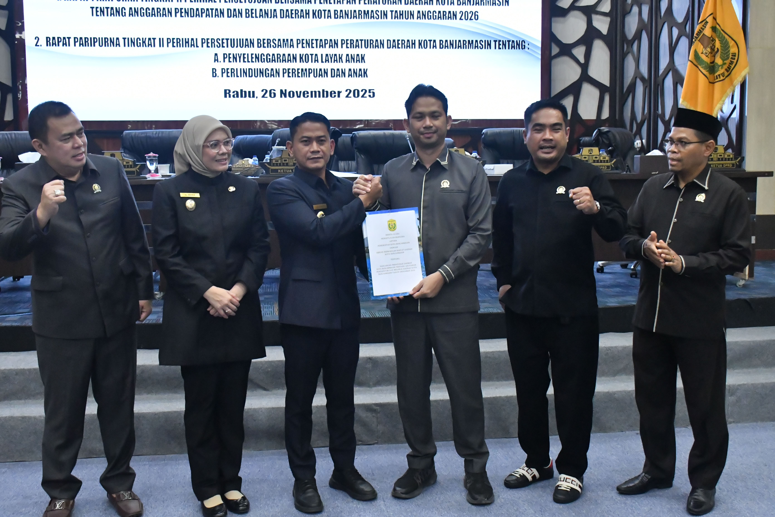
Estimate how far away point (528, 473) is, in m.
3.789
